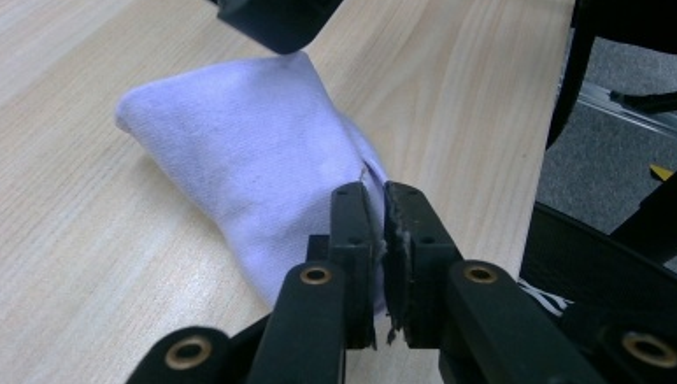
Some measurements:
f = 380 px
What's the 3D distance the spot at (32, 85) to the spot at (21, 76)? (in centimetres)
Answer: Roughly 0.6cm
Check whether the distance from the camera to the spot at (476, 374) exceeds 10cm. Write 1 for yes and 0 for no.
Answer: 0
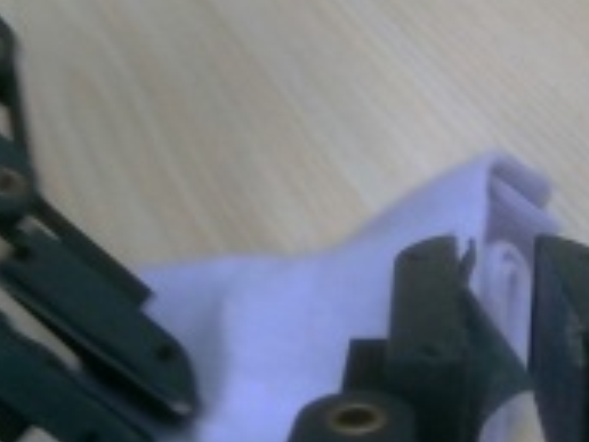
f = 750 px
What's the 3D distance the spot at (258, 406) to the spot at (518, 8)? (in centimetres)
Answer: Roughly 13.1cm
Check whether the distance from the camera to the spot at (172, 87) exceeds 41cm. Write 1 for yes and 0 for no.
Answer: 0
